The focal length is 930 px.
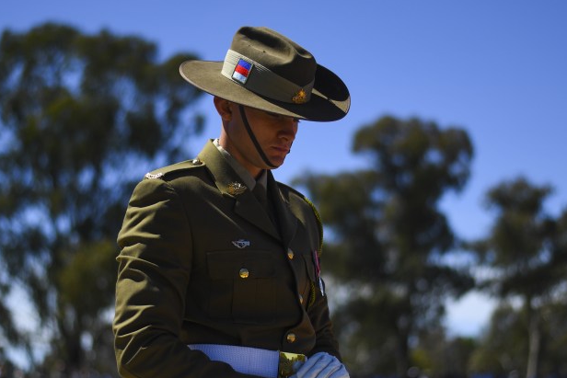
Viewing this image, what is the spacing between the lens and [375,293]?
37595mm

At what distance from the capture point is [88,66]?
3354cm

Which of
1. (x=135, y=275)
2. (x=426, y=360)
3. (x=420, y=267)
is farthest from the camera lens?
(x=426, y=360)

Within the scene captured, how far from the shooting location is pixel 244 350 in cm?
228

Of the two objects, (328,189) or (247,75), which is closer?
(247,75)

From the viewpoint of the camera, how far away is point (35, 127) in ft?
106

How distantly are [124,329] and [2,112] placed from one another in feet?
108

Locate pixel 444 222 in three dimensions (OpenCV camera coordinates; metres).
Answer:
(6.62, 1.37, 38.27)

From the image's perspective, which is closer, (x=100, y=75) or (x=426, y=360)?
(x=100, y=75)

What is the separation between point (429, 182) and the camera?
38.1 meters

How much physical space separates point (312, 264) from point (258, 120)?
44 centimetres

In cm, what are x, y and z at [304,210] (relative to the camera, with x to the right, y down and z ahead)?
(6, 6, 278)

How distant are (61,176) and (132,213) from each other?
31875mm

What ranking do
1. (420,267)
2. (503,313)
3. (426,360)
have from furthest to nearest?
(426,360) > (420,267) > (503,313)

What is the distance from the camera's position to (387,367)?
4716cm

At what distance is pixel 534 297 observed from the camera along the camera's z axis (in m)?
21.8

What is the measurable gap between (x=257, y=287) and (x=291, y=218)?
0.32m

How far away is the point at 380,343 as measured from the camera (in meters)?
38.9

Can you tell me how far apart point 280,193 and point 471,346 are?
73.8 metres

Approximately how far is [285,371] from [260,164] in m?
0.55

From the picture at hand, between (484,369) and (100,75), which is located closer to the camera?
(100,75)

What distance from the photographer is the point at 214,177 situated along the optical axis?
8.08ft

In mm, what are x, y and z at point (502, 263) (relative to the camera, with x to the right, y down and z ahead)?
(6063, 2068, 25731)
